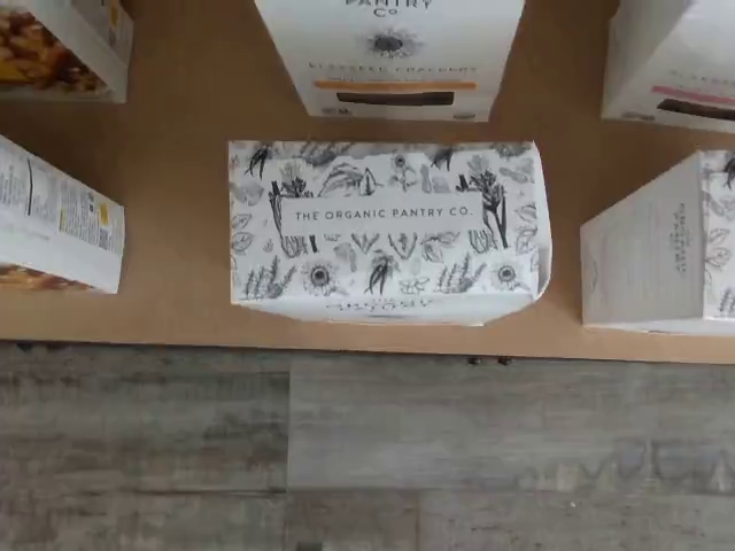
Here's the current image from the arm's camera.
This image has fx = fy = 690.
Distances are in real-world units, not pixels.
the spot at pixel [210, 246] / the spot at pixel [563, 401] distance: 27.4 centimeters
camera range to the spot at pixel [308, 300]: 26.7 centimeters
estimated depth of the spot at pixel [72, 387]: 52.3 centimeters
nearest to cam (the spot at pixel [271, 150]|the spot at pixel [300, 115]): The spot at pixel [271, 150]
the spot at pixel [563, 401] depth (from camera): 50.8 centimeters
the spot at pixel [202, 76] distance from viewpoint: 46.7 centimeters
